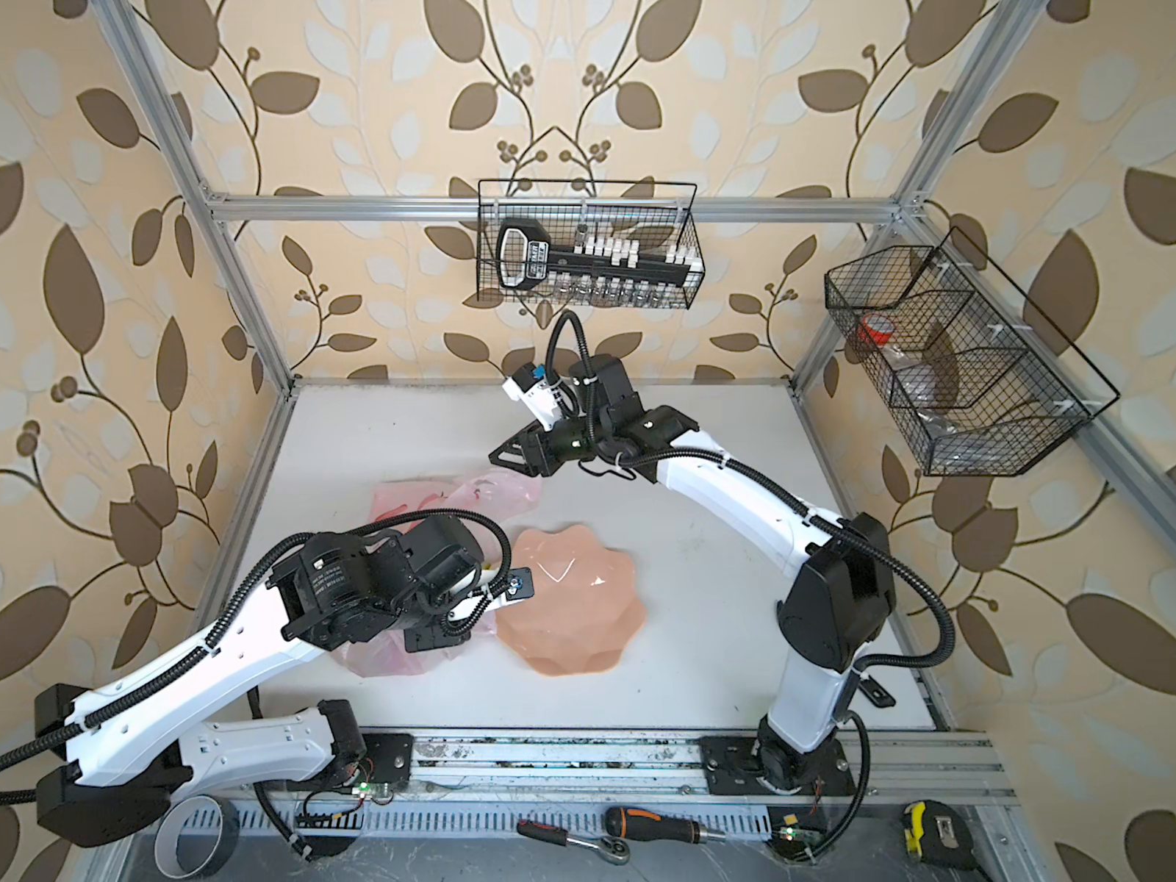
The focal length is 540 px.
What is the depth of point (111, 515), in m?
0.74
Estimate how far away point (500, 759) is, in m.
0.76
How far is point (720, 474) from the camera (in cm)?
55.5
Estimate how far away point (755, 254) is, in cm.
100.8
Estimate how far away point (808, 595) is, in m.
0.48
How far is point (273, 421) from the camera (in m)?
1.23
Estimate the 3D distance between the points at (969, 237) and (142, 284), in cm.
120.9
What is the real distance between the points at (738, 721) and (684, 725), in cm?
8.4
